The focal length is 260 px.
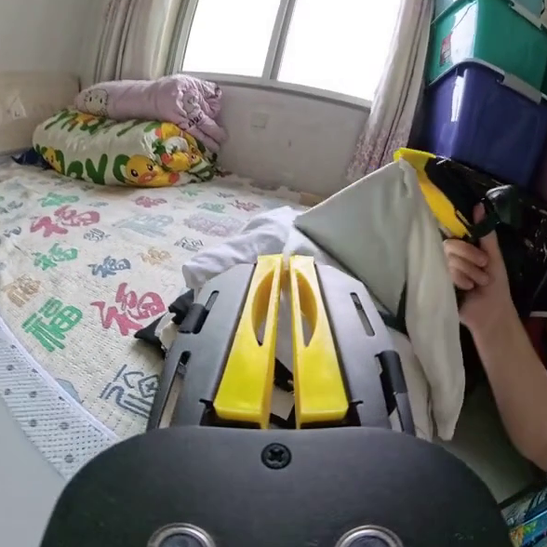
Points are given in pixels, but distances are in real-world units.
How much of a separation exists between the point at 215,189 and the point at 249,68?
3.772ft

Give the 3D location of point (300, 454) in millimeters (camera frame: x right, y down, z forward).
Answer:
(6, 41, 51)

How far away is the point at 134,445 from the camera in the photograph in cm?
5.0

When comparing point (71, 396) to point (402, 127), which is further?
point (402, 127)

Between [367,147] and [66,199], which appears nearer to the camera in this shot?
[66,199]

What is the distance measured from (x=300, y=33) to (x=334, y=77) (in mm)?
446

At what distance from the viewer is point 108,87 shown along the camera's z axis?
1.194 meters

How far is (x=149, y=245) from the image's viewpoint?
847mm

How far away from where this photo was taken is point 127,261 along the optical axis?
29.71 inches

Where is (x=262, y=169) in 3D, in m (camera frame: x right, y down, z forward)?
(-0.078, -0.720, 1.729)

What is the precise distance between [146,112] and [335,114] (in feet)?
3.737

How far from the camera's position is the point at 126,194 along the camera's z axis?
1151 millimetres

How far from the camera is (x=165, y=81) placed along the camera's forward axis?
1109 mm

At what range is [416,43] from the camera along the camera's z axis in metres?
0.951

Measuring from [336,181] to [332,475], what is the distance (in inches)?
69.14

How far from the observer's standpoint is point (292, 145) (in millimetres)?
1607

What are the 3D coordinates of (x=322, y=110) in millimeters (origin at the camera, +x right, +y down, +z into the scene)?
(308, -1035, 1443)

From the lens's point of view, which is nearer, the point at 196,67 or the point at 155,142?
the point at 155,142

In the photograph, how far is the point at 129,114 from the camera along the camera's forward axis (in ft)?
3.971

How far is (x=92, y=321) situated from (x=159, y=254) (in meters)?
0.331

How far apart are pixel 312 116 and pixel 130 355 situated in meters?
1.633

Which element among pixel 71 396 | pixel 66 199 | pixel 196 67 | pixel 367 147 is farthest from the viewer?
pixel 196 67

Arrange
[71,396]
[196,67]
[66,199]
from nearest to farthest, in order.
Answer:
[71,396]
[66,199]
[196,67]
